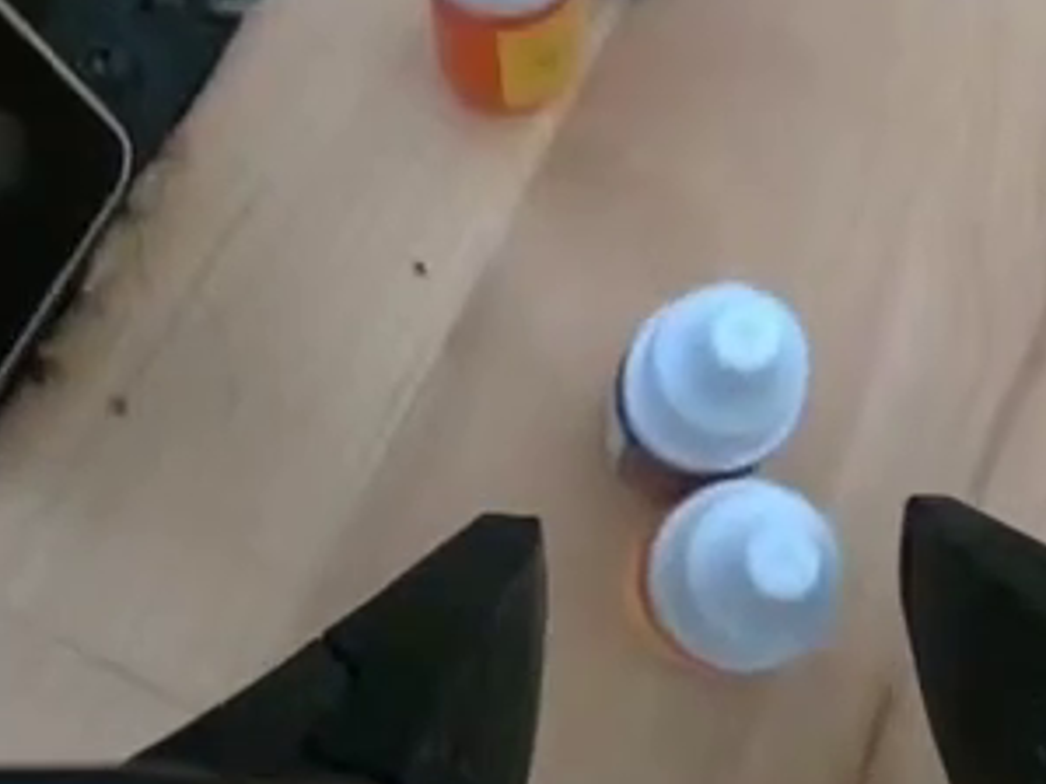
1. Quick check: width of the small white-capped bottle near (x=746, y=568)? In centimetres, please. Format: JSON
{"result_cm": 1.7}
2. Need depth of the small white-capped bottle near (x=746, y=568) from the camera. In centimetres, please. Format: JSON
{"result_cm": 9.4}
